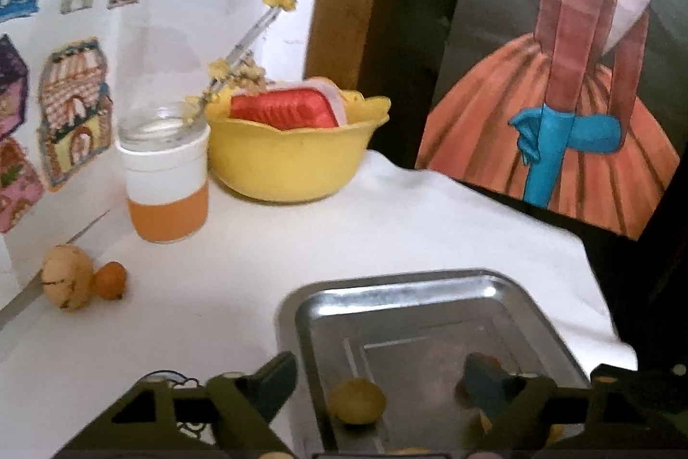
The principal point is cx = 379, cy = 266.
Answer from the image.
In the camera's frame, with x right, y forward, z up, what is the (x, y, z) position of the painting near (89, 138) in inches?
(-9.0, 7.7, 4.2)
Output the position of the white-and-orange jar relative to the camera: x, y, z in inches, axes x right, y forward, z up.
(-6.6, 8.8, 3.8)
